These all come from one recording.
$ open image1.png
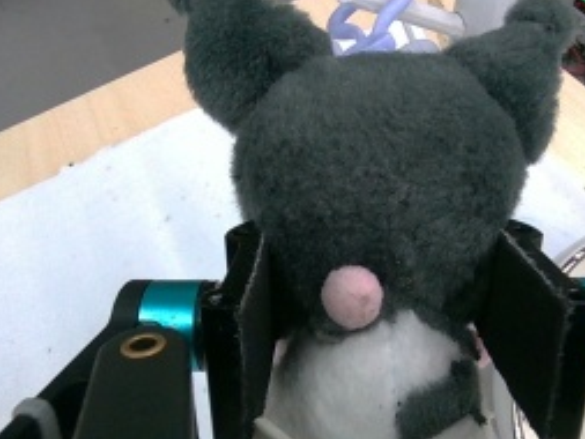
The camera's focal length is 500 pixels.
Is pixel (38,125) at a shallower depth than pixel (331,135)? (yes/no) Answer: No.
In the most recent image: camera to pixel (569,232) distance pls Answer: Approximately 252 mm.
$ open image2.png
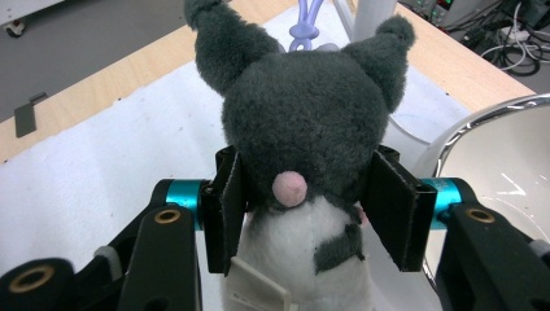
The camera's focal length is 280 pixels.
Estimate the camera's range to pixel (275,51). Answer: Approximately 86 mm.
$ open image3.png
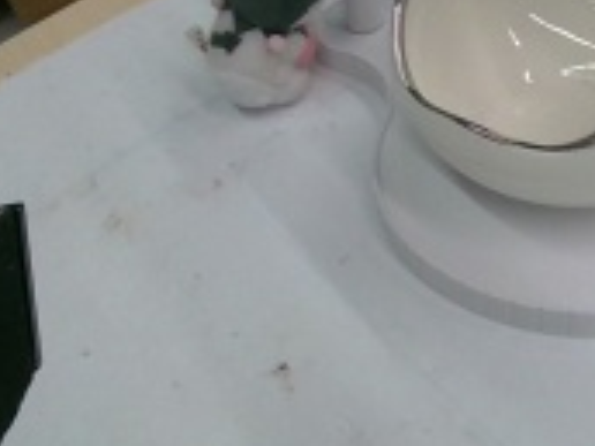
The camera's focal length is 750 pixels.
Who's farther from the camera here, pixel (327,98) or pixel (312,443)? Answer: Pixel (327,98).
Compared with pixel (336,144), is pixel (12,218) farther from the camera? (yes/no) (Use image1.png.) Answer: Yes.
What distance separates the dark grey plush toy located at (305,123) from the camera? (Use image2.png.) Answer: Approximately 70 mm.
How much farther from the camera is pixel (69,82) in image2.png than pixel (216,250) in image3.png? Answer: 863 mm.
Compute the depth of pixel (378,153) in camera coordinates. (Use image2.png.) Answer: Approximately 84 mm.
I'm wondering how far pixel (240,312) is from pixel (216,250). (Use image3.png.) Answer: Approximately 39 mm.
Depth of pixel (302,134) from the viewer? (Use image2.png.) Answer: Approximately 71 mm.
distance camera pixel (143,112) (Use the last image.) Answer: Approximately 426 mm.
